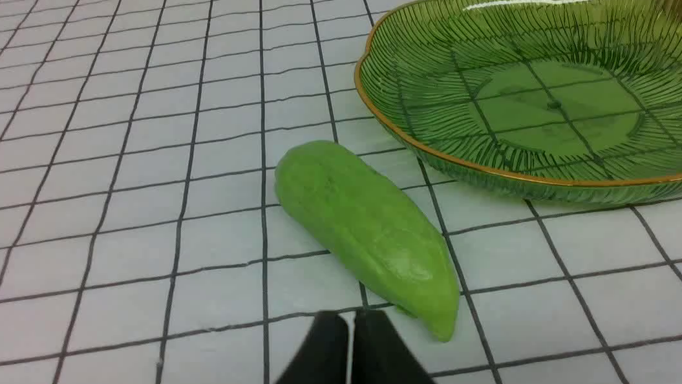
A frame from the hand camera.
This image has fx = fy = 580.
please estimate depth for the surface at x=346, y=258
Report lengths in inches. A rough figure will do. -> About 10 in.
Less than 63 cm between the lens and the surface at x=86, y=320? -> yes
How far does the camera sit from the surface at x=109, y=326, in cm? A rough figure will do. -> I'd estimate 27 cm.
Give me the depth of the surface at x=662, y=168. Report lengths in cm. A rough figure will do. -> Depth: 32 cm.
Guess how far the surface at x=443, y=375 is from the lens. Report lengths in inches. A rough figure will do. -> 9 in or so.
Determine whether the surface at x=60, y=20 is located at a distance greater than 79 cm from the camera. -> no
